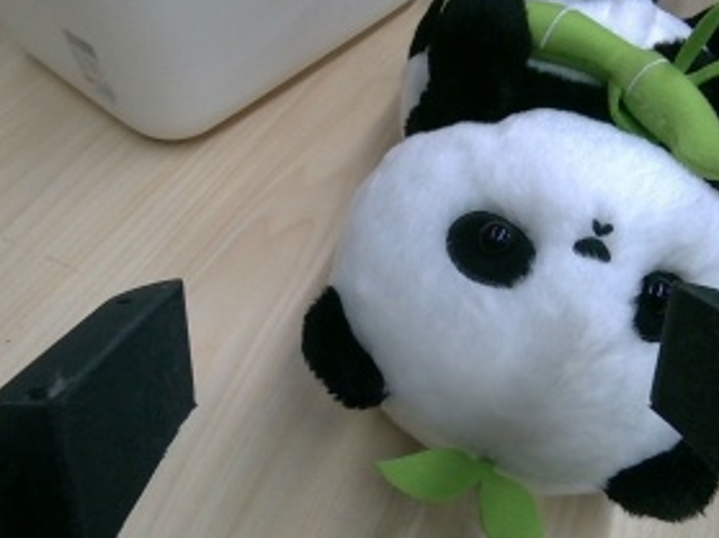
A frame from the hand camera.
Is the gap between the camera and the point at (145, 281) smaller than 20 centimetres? Nope.
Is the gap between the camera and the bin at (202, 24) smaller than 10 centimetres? Nope.
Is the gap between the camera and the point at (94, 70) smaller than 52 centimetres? Yep.
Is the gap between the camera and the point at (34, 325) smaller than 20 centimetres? Nope.
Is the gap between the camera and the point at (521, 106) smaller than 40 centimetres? Yep.
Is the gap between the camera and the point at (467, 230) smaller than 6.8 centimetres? Nope.
